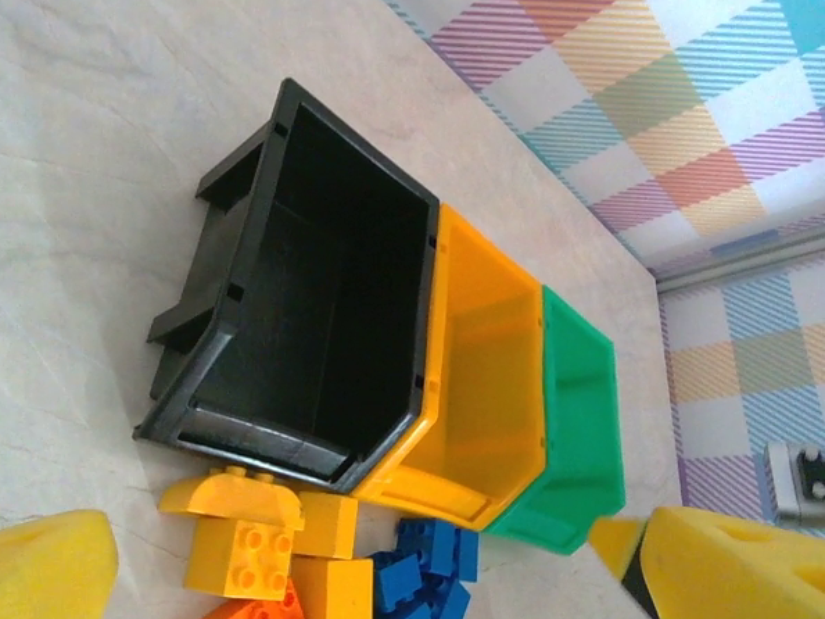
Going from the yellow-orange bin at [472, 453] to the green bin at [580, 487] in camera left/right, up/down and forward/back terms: 3.9 inches to the right, 1.7 inches down and 2.4 inches forward.
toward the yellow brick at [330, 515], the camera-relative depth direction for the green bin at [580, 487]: closer
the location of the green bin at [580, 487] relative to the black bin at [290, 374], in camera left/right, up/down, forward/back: 8.6 inches to the right, 4.0 inches down and 4.8 inches forward
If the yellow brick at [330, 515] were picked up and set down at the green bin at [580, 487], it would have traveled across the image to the right.
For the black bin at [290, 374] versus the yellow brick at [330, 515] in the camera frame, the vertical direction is up.
